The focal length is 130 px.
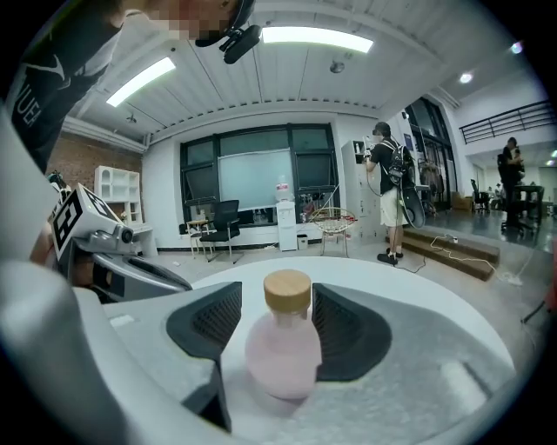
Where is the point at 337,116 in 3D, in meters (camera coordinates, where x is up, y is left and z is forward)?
(2.246, -1.331, 2.280)

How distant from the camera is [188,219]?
291.9cm

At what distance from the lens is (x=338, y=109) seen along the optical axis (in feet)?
7.223

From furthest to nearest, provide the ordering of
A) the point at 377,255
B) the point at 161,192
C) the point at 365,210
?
the point at 161,192, the point at 365,210, the point at 377,255

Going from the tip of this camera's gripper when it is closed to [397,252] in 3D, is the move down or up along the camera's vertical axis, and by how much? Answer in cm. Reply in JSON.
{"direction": "down", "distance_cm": 36.6}

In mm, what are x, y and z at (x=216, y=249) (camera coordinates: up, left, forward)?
(-640, 1238, 2562)

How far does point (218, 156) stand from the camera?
110.11 inches

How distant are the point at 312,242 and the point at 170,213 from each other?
319.4 centimetres

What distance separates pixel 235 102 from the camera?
6.743 ft

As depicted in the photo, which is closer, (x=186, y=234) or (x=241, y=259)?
(x=241, y=259)

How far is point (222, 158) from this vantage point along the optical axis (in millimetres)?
2797

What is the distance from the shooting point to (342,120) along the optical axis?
228.9 centimetres

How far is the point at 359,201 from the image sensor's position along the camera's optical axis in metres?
1.997

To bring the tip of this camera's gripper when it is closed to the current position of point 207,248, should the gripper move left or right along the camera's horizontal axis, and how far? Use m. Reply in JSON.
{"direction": "left", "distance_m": 1.399}

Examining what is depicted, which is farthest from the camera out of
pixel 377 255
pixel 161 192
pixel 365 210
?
pixel 161 192

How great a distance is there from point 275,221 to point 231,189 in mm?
1226

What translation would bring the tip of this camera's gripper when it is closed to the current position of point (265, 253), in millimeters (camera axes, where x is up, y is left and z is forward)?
(-550, 187, 2162)

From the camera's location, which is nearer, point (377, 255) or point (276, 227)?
point (377, 255)

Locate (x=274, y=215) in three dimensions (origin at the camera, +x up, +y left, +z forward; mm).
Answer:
(70, 32, 2884)

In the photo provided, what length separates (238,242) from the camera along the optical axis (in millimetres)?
2572

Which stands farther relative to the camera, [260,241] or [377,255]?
[260,241]

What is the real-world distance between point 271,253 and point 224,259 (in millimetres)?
803

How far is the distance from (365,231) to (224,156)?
3320mm

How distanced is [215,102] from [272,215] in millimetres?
2661

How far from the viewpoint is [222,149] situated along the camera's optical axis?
9.241 feet

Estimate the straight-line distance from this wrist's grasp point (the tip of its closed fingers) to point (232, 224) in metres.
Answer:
2.044

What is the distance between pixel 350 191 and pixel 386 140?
1.192m
